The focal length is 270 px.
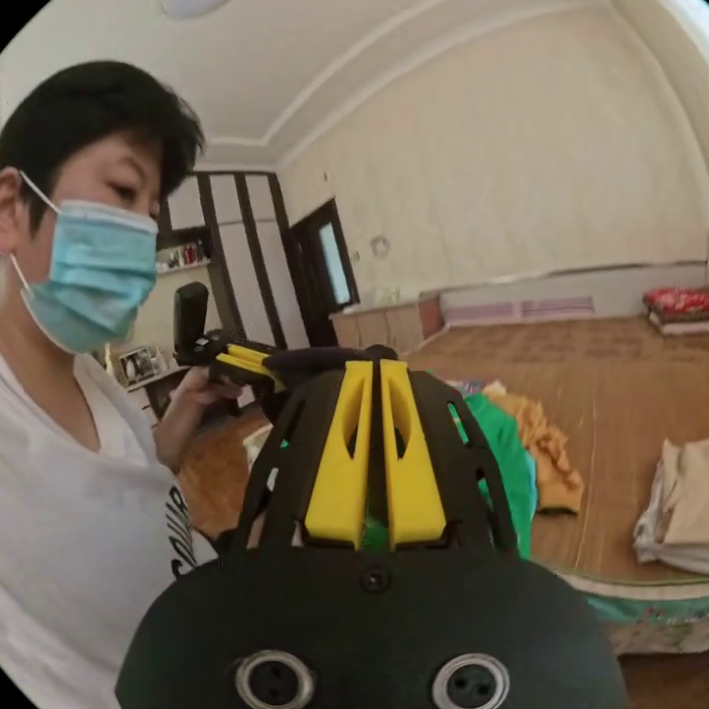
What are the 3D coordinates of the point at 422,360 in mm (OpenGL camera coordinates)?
(412, -34, -1639)

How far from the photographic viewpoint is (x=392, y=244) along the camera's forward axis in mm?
2511

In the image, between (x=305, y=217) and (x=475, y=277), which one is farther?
(x=305, y=217)

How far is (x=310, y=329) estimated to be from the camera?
3596mm

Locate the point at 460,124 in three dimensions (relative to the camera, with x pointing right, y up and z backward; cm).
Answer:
(81.3, 186.1, -165.0)

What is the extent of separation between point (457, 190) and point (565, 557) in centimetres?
234.4

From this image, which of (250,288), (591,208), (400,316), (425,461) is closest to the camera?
(425,461)

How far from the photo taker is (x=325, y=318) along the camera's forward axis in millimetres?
3527

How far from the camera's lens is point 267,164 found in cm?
320.3

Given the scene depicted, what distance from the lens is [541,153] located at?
1330 mm

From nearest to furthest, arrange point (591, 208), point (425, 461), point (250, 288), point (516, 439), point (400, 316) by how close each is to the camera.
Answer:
point (425, 461), point (516, 439), point (591, 208), point (400, 316), point (250, 288)

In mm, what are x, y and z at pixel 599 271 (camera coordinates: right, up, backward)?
(1609, 573, -1320)

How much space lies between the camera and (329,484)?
0.067 metres

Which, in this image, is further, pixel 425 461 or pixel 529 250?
pixel 529 250

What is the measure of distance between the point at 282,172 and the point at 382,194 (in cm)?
187.9

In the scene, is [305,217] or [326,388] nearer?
[326,388]

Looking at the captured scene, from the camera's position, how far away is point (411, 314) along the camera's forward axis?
7.120 ft

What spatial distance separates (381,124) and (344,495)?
10.119 feet

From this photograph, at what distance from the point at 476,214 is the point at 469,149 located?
0.546 metres

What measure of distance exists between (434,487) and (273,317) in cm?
345.9

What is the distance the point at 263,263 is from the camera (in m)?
3.243

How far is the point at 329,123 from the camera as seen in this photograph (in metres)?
2.542

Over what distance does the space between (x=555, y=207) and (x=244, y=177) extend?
139.11 inches
